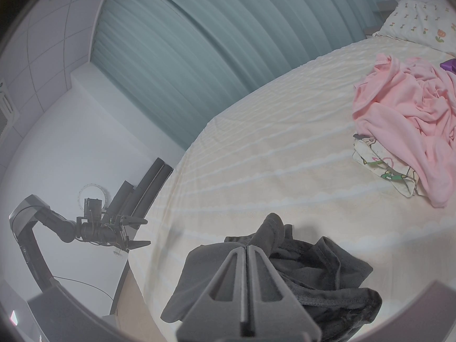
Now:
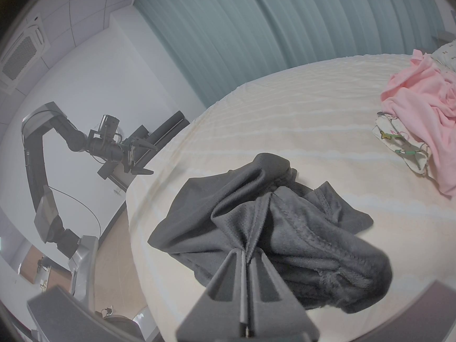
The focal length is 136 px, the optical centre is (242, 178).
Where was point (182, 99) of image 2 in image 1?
[158, 146]
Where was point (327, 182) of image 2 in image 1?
[323, 237]
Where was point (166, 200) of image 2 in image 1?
[173, 269]
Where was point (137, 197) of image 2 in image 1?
[143, 268]
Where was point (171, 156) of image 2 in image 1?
[163, 216]
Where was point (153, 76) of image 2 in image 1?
[125, 130]
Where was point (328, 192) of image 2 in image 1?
[326, 250]
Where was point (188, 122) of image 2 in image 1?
[169, 167]
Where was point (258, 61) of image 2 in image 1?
[220, 92]
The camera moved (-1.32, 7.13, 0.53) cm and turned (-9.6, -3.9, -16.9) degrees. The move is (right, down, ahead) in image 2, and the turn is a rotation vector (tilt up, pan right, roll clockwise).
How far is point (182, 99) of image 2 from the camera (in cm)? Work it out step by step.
Match in image 1: (158, 146)
Lens distortion: too large to triangulate
Estimated depth ≈ 204.6 cm
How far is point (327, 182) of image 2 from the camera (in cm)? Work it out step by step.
Match in image 1: (323, 237)
Lens distortion: too large to triangulate
Estimated depth ≈ 14.9 cm
